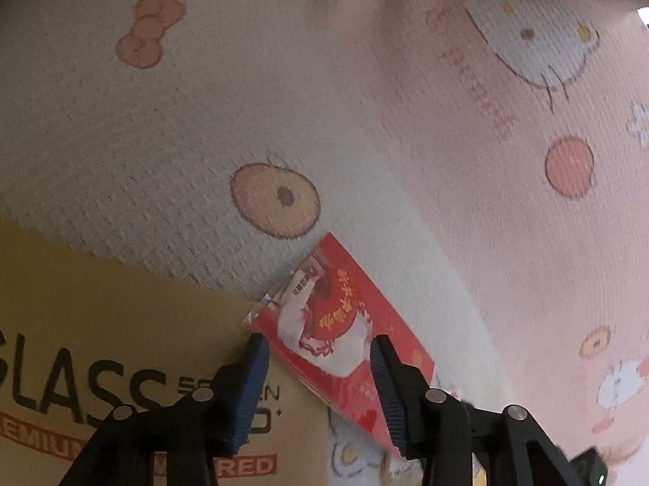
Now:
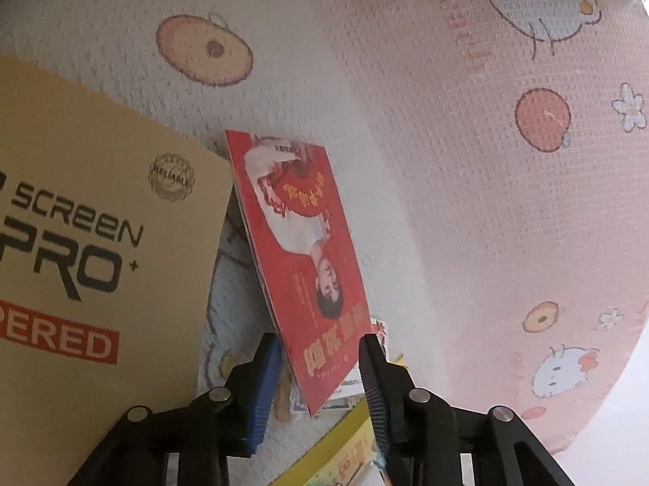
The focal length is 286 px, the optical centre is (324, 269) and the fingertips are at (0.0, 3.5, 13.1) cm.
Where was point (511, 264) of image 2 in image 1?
[562, 300]
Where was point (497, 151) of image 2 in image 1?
[535, 208]
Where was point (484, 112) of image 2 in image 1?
[518, 176]
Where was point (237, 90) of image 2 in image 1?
[315, 234]
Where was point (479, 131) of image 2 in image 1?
[517, 195]
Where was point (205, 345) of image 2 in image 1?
[330, 444]
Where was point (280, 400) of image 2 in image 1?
[385, 471]
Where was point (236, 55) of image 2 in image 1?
[304, 196]
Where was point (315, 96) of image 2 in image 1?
[374, 209]
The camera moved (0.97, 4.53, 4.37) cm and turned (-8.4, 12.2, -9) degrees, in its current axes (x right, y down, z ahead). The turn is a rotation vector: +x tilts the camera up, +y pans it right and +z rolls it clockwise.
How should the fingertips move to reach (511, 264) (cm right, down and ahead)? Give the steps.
Same point in image 1: (562, 300)
Lens distortion: too large to triangulate
Depth by eye ~ 27.9 cm
Right of the camera ~ 21.7 cm
Down from the camera ~ -0.6 cm
From the fingertips = (right, down, depth) - fingertips = (21.7, -0.6, 27.9) - (0.0, 3.5, 13.1) = (21.7, -4.1, 14.8) cm
Between the fingers? no
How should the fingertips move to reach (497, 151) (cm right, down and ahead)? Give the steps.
Same point in image 1: (535, 208)
Lens distortion: too large to triangulate
Depth by eye ~ 21.5 cm
Right of the camera ~ 16.3 cm
Down from the camera ~ -11.1 cm
From the fingertips = (right, down, depth) - fingertips = (16.3, -11.1, 21.5) - (0.0, 3.5, 13.1) = (16.3, -14.6, 8.4) cm
Between the fingers? no
